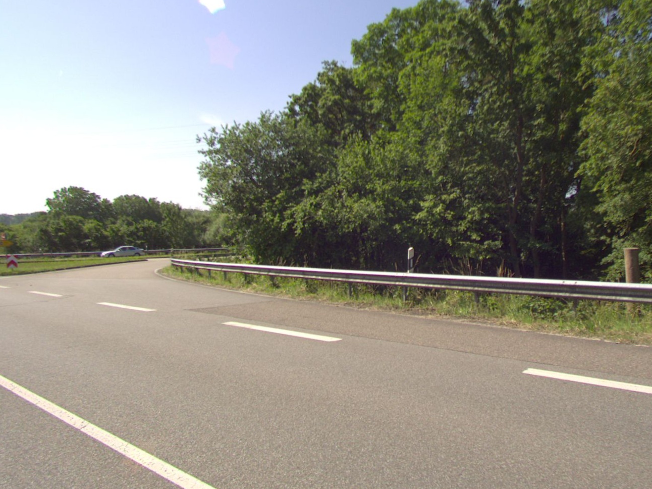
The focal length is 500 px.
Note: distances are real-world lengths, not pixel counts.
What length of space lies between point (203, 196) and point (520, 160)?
1863 centimetres

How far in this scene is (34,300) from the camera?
15.4 m

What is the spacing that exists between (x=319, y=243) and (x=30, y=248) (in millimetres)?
63511

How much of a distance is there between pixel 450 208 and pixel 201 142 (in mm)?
14880

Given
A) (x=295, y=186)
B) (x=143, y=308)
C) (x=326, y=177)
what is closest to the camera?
(x=143, y=308)

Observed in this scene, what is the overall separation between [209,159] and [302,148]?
5159 mm

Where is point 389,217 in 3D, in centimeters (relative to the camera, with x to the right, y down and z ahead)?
(317, -131, 2492)

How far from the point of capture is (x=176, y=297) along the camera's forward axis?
602 inches

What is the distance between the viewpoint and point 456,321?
9.19 meters

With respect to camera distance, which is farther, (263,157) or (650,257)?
(263,157)

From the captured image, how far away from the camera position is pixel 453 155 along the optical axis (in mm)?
23224

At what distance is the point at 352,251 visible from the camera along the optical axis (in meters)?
26.9

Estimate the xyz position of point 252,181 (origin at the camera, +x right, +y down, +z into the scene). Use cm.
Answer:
(-425, -359, 2991)

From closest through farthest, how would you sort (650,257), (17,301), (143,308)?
(143,308), (17,301), (650,257)

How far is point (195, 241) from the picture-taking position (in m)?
81.2

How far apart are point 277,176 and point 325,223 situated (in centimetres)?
525

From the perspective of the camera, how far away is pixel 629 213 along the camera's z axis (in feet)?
55.3

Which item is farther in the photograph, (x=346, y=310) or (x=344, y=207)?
(x=344, y=207)

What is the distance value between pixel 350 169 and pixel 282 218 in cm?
490

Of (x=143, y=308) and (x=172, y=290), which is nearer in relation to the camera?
(x=143, y=308)

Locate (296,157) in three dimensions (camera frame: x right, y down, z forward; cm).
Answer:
(-159, -463, 2786)

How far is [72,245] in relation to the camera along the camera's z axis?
2932 inches

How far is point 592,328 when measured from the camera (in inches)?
294
